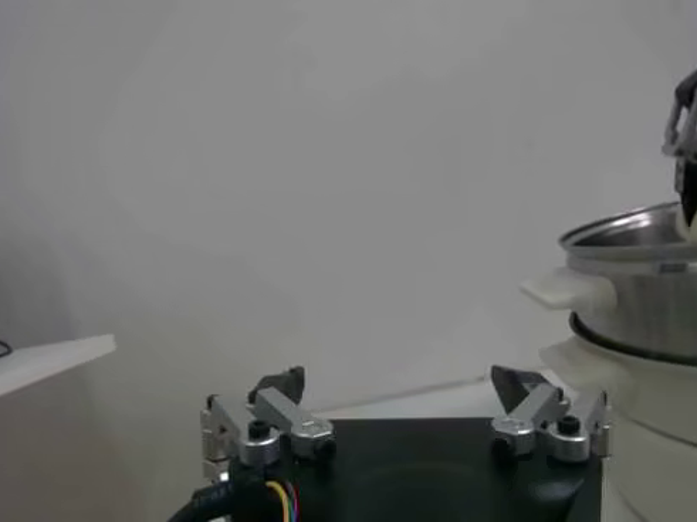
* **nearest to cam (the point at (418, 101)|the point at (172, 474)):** the point at (418, 101)
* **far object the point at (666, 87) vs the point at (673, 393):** the point at (666, 87)
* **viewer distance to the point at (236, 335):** 75 cm
